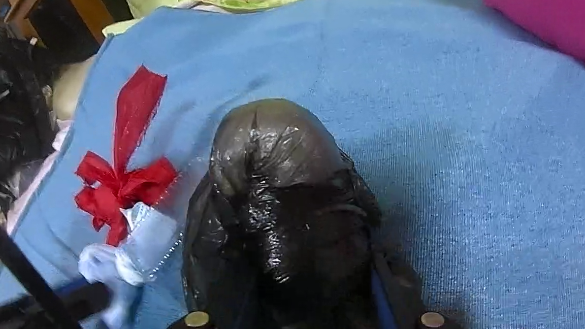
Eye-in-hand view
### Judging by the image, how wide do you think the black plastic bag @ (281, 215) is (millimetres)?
Measured across, the black plastic bag @ (281, 215) comes to 73 mm.

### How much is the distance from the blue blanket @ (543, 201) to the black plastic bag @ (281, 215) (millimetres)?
Straight-line distance, the blue blanket @ (543, 201) to the black plastic bag @ (281, 215): 129 mm.

